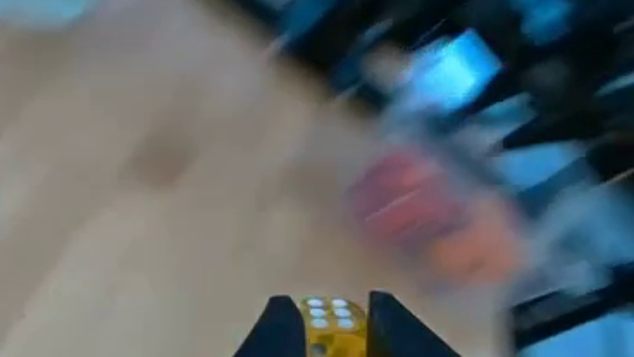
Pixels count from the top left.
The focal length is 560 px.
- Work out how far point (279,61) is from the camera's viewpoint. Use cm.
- approx. 71.0 cm
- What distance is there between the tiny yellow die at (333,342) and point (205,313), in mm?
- approx. 374 mm
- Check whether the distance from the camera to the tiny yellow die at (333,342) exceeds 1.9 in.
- yes
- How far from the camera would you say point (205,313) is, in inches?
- approx. 17.4 in
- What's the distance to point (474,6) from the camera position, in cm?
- approx. 65.1 cm
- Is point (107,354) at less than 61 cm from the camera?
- yes
